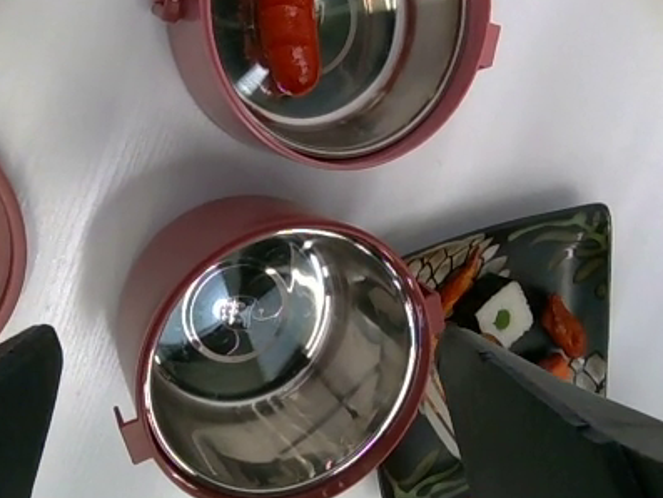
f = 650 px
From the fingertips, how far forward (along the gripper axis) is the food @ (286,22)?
Approximately 21.5 cm
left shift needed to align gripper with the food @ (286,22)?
No
